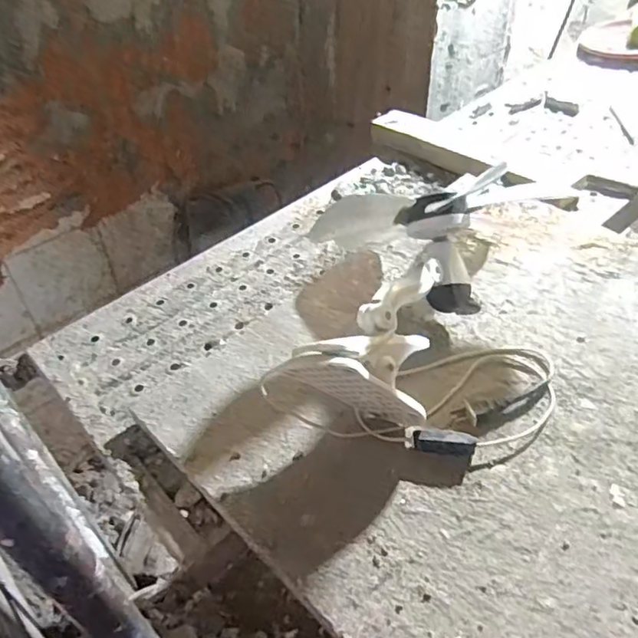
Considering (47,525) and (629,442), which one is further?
(629,442)

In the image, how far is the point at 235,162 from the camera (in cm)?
149.4

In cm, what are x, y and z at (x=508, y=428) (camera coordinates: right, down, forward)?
(19.0, 10.9, 58.9)

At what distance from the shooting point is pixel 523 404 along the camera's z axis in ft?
1.99

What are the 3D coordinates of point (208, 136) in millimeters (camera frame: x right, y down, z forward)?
(-262, -431, 1393)

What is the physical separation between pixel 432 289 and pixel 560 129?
2.031ft

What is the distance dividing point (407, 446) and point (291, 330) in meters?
0.21

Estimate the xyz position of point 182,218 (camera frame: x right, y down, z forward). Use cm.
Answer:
(-33.7, -24.9, 145.5)

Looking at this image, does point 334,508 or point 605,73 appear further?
point 605,73

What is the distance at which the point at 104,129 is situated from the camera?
47.77 inches

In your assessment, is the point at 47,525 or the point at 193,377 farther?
the point at 193,377

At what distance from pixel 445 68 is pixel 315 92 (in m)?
0.35

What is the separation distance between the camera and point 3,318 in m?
1.27

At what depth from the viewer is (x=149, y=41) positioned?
1184 mm

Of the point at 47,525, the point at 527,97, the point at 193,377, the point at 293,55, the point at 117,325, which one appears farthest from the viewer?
the point at 293,55

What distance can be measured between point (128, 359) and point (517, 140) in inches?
30.17

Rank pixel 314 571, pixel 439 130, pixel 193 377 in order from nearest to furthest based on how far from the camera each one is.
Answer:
pixel 314 571, pixel 193 377, pixel 439 130

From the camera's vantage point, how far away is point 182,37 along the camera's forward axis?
122.8 cm

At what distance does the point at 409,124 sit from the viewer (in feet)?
3.52

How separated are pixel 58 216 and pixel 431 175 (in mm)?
773

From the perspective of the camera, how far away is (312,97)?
5.128 ft

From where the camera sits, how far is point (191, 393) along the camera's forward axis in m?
0.66

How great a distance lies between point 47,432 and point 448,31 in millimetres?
1364
